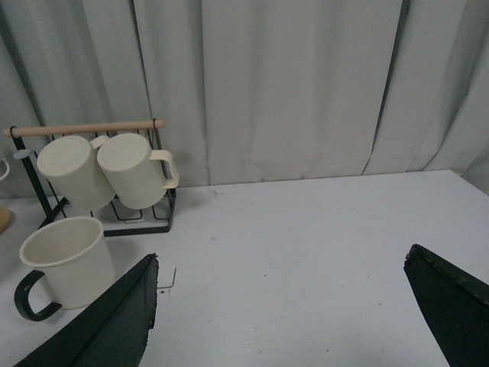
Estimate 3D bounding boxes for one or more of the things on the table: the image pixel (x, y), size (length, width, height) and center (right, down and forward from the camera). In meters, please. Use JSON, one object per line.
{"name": "white mug black handle", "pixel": [21, 293], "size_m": [0.036, 0.014, 0.078], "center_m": [-0.241, 0.142, 0.351]}

